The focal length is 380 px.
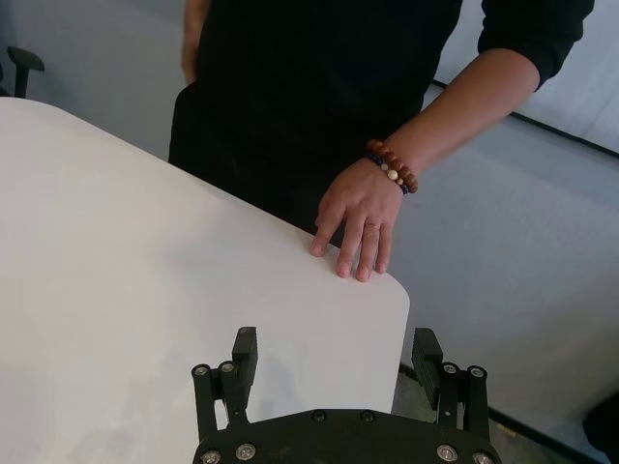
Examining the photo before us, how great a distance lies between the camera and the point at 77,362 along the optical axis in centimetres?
22.5

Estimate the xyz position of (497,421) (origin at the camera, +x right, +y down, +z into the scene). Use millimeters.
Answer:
(727, 726, 1460)

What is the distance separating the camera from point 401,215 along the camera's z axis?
1283mm

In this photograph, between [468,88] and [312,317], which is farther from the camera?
[468,88]

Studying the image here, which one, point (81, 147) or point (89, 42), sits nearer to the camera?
point (81, 147)

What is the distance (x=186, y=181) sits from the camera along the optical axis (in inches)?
19.00

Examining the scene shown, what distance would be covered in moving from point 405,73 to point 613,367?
1.333 m

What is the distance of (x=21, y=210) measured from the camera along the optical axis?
32.7 cm

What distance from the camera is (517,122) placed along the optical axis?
42.36 inches

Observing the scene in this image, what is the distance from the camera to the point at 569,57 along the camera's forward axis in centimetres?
97.1

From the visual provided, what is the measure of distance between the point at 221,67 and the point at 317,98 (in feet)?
0.500

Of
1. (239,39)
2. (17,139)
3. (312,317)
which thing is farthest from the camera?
(239,39)

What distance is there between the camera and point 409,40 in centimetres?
48.4

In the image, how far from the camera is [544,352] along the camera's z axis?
4.313ft

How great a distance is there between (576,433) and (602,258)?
2.341ft

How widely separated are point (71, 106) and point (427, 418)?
1830 millimetres

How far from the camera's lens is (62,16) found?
4.548 ft

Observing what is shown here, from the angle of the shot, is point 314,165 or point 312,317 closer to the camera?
point 312,317

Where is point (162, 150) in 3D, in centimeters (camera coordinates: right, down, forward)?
(-57.5, -32.7, 148.1)

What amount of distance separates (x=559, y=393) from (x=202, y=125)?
1.502 metres

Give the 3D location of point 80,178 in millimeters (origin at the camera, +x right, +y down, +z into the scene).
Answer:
(-244, -60, 403)

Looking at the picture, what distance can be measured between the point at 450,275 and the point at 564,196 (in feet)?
1.374

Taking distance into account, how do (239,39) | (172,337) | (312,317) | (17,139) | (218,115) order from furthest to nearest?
1. (218,115)
2. (239,39)
3. (17,139)
4. (312,317)
5. (172,337)
